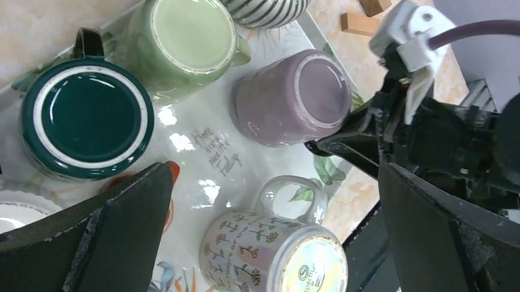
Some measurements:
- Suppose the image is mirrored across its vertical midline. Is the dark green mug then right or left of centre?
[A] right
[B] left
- A
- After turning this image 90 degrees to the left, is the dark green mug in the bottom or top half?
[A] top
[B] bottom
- B
